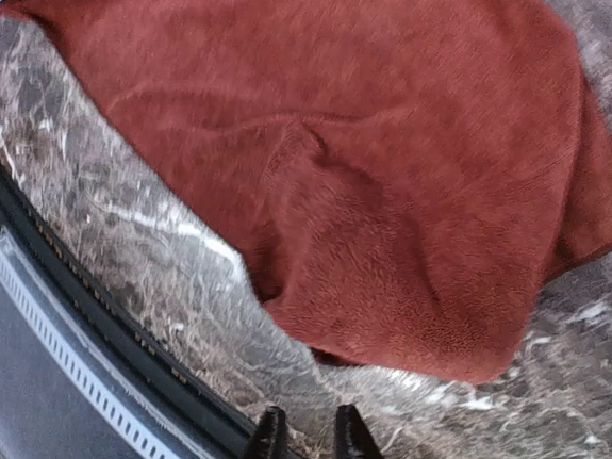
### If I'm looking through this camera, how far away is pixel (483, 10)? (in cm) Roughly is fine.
~18 cm

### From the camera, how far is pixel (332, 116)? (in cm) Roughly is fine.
~21 cm

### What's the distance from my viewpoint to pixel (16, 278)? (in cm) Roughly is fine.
~33 cm

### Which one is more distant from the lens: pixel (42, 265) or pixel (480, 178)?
Pixel (42, 265)

